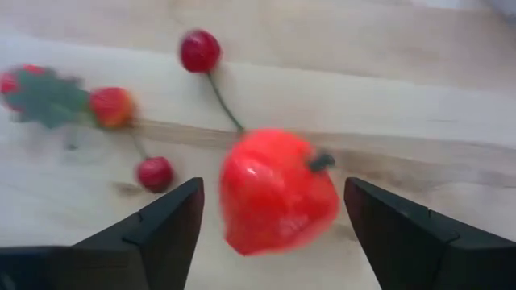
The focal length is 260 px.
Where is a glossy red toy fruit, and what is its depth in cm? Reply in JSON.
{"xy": [276, 191], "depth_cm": 11.7}
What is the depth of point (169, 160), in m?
0.170
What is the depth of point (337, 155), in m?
0.156
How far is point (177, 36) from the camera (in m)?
0.170
